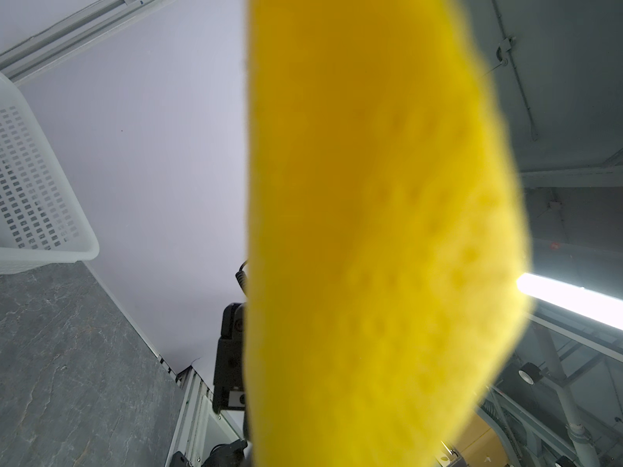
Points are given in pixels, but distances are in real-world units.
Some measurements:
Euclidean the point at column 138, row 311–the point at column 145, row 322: 3.2 cm.
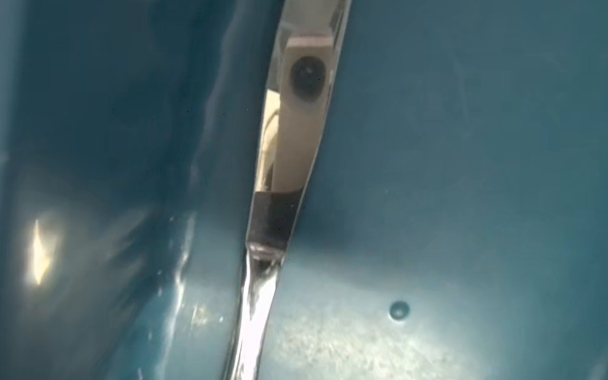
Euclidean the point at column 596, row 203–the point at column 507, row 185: 2.6 cm.
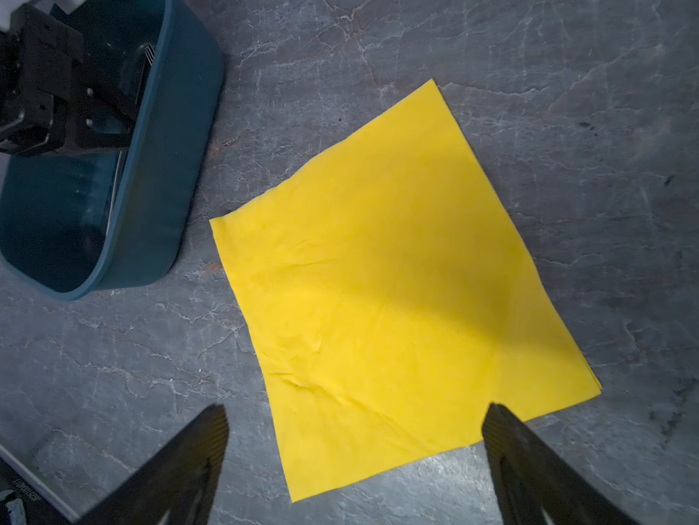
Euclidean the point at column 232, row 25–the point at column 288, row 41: 6.9 cm.
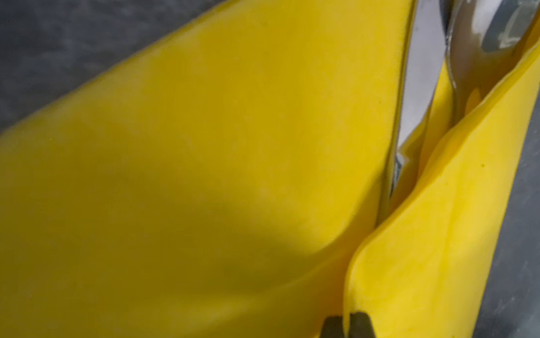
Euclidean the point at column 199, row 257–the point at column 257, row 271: 1.5 cm.
